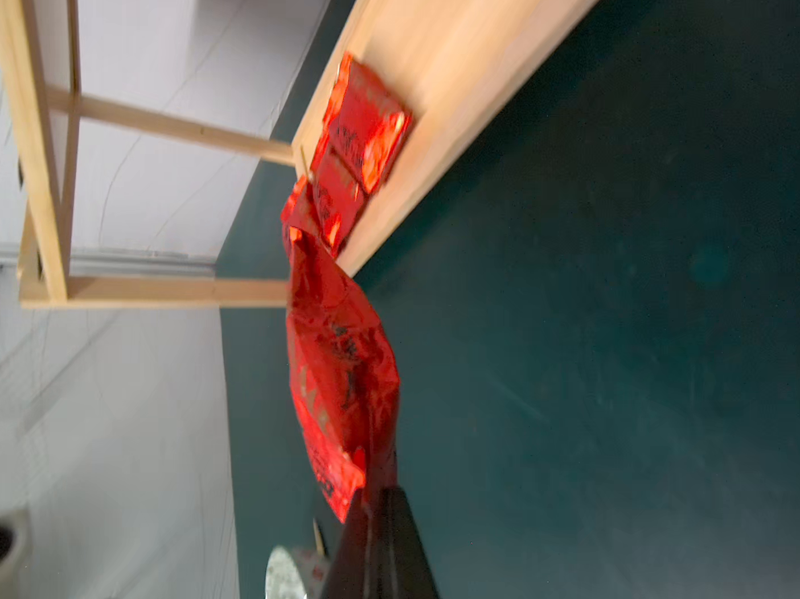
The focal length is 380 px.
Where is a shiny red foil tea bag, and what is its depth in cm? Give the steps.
Location: (368, 120)
Opposite edges: (332, 146), (393, 96)
Apparent size = √((393 - 332)² + (146 - 96)²) = 79 px
True size ≈ 5.9 cm
Distance from the camera = focal length · true size / apparent size = 380 · 5.9 / 79 = 28.4 cm
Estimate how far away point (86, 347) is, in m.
0.683
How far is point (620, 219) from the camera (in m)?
0.169
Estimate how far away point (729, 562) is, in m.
0.136
